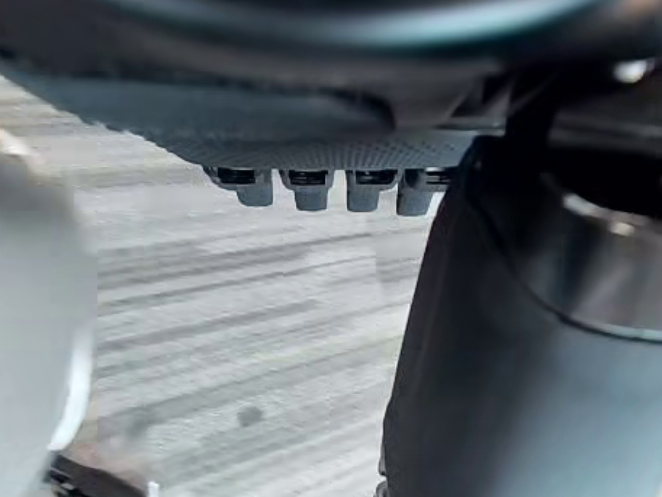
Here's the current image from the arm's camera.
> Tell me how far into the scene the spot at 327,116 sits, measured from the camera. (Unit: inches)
2.5 inches
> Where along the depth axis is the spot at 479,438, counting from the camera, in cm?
6.1 centimetres
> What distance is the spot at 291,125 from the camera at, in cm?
6.9 centimetres
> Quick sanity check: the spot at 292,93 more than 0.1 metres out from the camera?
no
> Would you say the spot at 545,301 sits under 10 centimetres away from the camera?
yes
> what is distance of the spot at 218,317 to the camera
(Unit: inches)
23.6 inches
